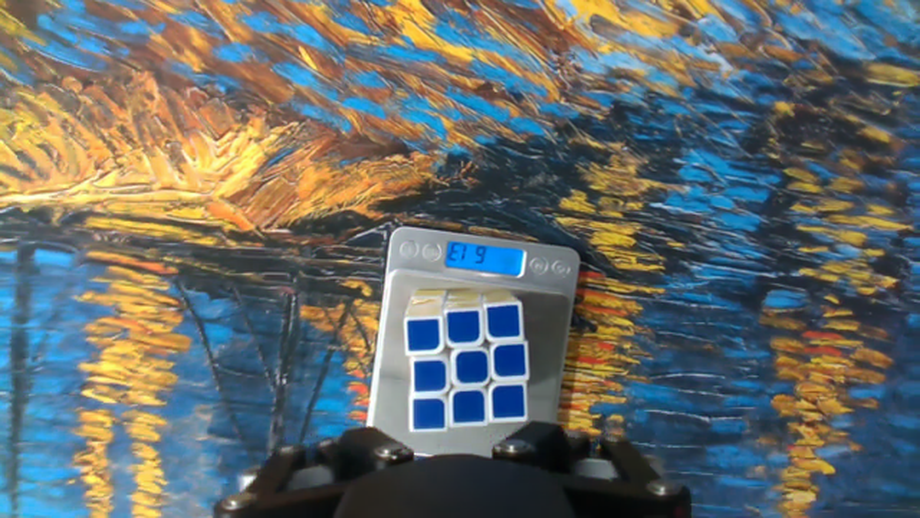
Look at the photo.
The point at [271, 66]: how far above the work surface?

Roughly 0.0 in

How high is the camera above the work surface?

Roughly 14.2 in

